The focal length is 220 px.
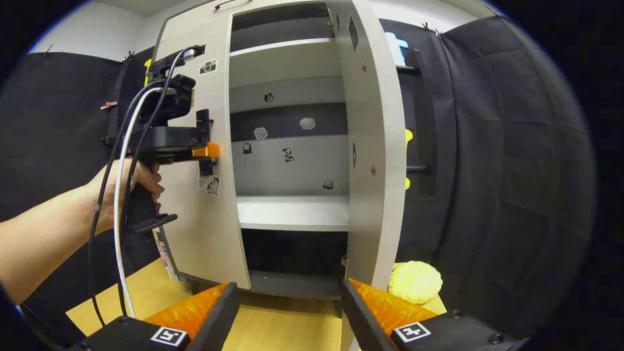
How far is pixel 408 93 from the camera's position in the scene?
805 mm

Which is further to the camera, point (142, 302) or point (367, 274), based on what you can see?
point (142, 302)

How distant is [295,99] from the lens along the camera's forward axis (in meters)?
0.631

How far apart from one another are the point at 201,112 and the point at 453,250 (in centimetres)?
118.0

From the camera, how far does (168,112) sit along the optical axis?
204 millimetres

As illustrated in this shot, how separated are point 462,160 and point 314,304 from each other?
0.928 metres

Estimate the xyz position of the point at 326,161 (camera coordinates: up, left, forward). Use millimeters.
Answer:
(49, -44, 652)

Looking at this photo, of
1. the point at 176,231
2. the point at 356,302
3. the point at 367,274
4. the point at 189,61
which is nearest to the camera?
the point at 356,302

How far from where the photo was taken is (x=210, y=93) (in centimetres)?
36.3

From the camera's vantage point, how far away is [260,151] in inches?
26.33

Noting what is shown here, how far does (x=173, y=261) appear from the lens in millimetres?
464

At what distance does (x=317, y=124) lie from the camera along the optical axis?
636mm

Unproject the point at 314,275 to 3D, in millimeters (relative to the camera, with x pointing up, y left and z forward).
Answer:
(-300, -13, 499)

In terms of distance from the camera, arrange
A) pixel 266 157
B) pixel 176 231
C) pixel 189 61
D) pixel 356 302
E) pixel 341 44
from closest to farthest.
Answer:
pixel 356 302 → pixel 341 44 → pixel 189 61 → pixel 176 231 → pixel 266 157

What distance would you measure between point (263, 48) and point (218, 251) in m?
0.557

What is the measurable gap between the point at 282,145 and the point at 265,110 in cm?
14.6

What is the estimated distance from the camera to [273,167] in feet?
2.208

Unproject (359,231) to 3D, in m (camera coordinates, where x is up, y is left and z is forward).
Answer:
(-0.078, -0.061, 0.250)

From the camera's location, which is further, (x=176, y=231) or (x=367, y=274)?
(x=176, y=231)

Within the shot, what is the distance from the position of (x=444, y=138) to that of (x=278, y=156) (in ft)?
2.495

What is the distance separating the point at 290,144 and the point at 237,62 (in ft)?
1.079

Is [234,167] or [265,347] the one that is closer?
[265,347]

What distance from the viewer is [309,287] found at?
1.465ft
